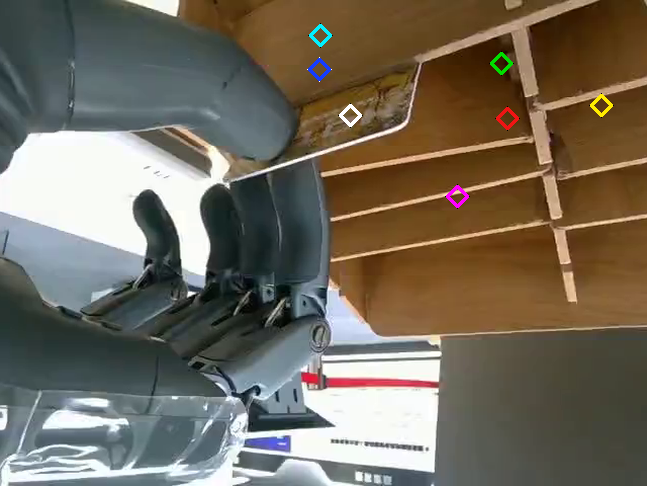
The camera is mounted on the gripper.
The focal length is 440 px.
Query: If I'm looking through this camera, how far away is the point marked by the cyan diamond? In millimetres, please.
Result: about 145 mm
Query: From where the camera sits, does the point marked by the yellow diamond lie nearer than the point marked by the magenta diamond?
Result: yes
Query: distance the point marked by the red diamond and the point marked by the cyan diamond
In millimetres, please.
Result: about 66 mm
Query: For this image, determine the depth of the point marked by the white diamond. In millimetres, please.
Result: about 123 mm
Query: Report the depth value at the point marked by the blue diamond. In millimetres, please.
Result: about 141 mm
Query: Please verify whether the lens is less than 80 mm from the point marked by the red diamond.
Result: no
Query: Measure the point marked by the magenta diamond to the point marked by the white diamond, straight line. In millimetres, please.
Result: about 76 mm
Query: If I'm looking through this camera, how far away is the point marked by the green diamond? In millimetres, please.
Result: about 152 mm
